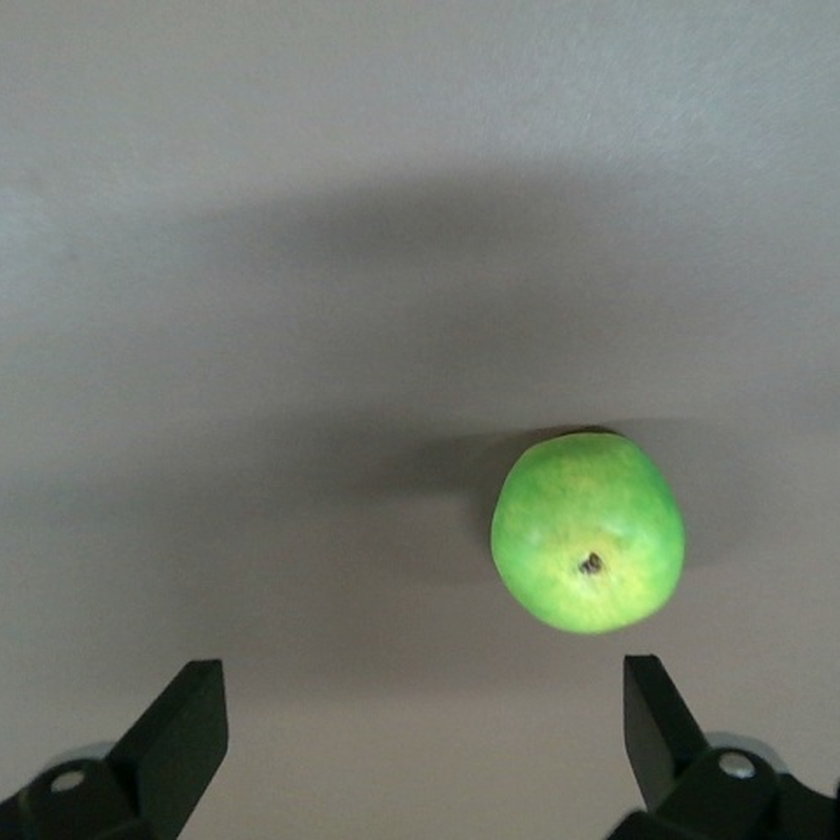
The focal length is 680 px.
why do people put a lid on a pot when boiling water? A lid traps heat and steam, so the water boils faster.
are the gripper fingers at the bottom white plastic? No, the gripper fingers are black.
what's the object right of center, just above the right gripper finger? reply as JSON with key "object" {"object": "green apple"}
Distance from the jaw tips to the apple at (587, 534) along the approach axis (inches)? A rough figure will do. 3 inches.
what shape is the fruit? roughly round
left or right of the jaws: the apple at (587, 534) Right.
